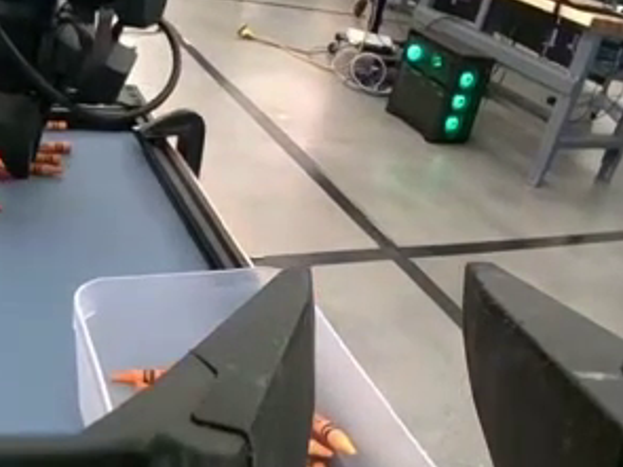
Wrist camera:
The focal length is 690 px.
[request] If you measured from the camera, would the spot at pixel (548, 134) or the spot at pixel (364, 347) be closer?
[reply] The spot at pixel (364, 347).
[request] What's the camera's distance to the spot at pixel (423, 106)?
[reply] 350 centimeters.
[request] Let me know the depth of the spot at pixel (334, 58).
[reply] 406 centimeters.
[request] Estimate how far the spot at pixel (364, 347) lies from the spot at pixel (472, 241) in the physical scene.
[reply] 90 centimeters.
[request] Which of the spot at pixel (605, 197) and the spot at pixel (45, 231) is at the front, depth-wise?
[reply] The spot at pixel (45, 231).
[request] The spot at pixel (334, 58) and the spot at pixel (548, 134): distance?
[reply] 143 centimeters.
